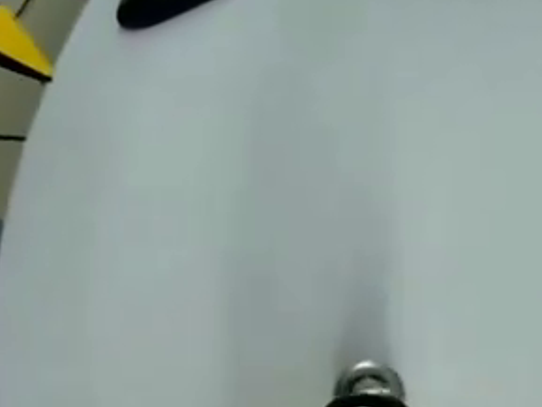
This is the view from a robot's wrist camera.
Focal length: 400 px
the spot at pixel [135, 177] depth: 259 millimetres
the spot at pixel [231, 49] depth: 290 millimetres
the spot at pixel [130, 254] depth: 239 millimetres
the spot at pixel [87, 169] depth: 270 millimetres
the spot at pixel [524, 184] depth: 217 millimetres
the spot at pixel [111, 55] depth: 313 millimetres
